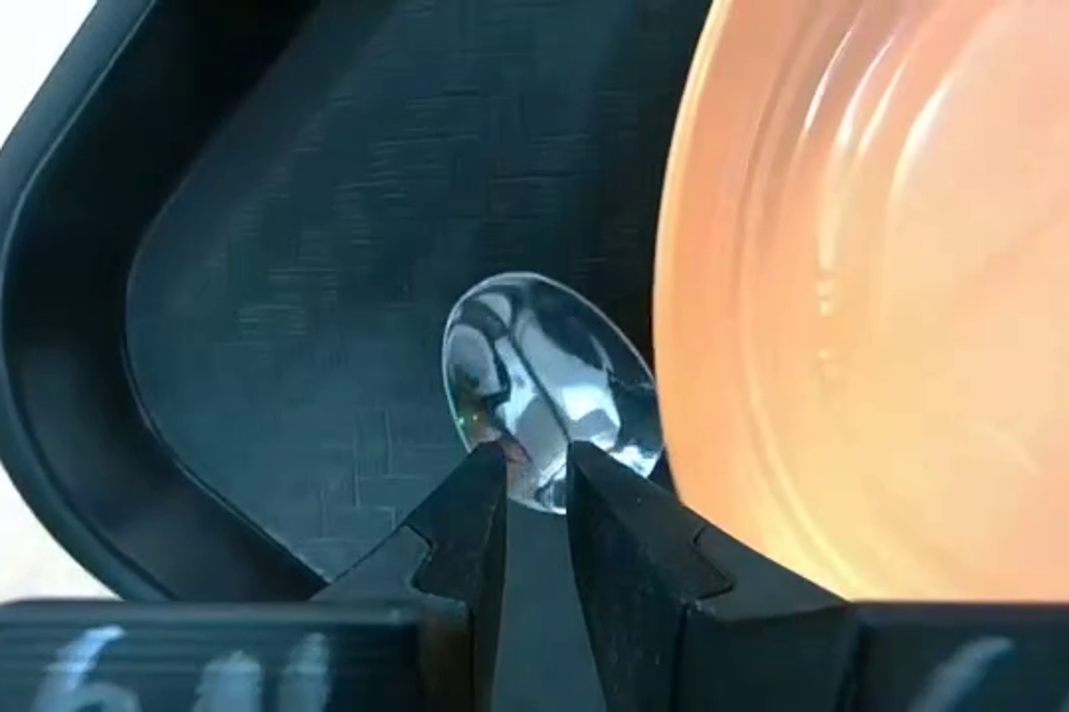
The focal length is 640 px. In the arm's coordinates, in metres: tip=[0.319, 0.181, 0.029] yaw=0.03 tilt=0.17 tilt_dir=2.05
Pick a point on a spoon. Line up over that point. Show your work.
Spoon: pixel (549, 398)
Where the gripper would land: (541, 424)
Error right in the image ≈ 0.002 m
Error up in the image ≈ 0.005 m
Image right, in the arm's axes = (cos(yaw), sin(yaw)) = (cos(0.03), sin(0.03)) = (1.000, 0.030)
Image up, in the arm's axes = (-sin(yaw), cos(yaw)) = (-0.030, 1.000)
Move = error right × image right + error up × image up = 0.002 × (1.000, 0.030) + 0.005 × (-0.030, 1.000) = (0.002, 0.005) m
New position = tip + move = (0.319, 0.181) + (0.002, 0.005) = (0.321, 0.186) m
Length of the move = √(0.002² + 0.005²) = 0.005 m
Lined up before the move (within 0.02 m)? 0.005 < 0.02, so yes
